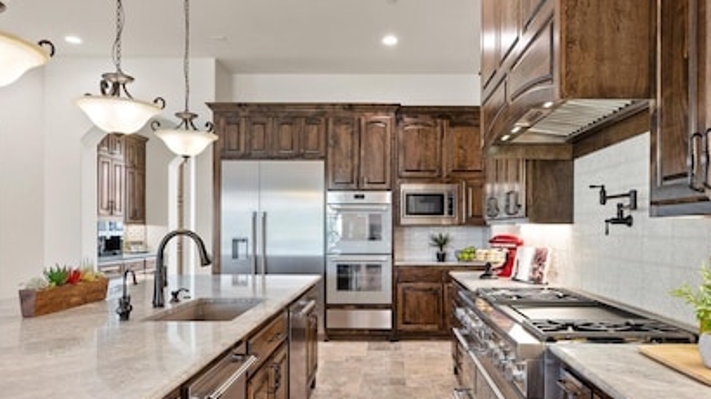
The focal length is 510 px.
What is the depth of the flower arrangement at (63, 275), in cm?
240.2
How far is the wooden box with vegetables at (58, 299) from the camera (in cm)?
229.4
